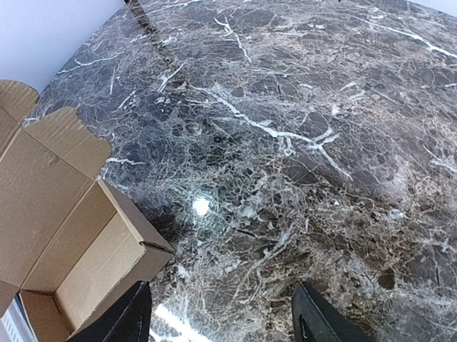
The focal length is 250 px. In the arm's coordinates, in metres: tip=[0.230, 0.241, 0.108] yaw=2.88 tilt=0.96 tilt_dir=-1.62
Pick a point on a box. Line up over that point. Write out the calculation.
Box: at (78, 244)
Going straight down, the gripper lands at: (259, 292)
Offset right in the image ≈ -0.195 m
Offset up in the image ≈ 0.040 m
Image right, in the arm's axes = (cos(yaw), sin(yaw)) = (cos(2.88), sin(2.88)) = (-0.966, 0.259)
Image up, in the arm's axes = (-sin(yaw), cos(yaw)) = (-0.259, -0.966)
Move = offset right × image right + offset up × image up = -0.195 × (-0.966, 0.259) + 0.040 × (-0.259, -0.966) = (0.178, -0.089) m
Goal = tip + move = (0.230, 0.241) + (0.178, -0.089) = (0.408, 0.152) m
Length of the move = √(0.178² + (-0.089)²) = 0.199 m
Already lined up (within 0.02 m)? 0.199 ≥ 0.02, so no
